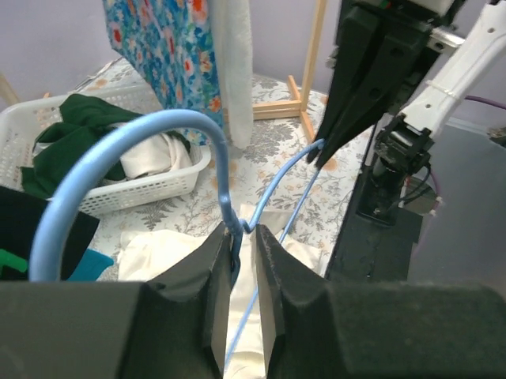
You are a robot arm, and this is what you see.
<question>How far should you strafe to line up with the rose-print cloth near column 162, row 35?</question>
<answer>Left by 13.0 centimeters.</answer>
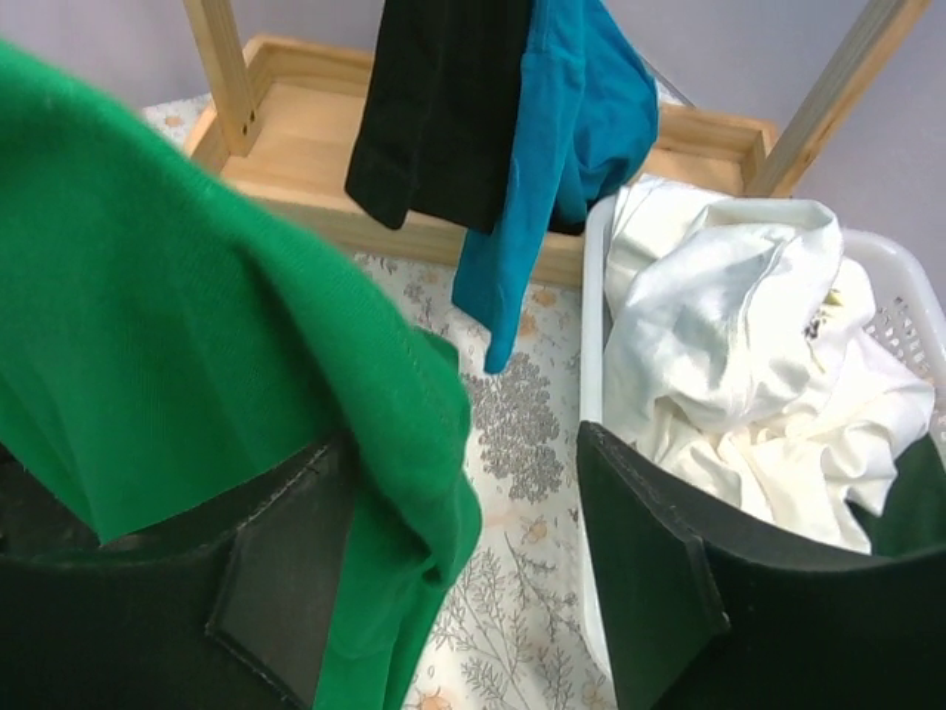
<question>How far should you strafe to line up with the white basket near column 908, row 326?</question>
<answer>Right by 32.7 centimeters.</answer>
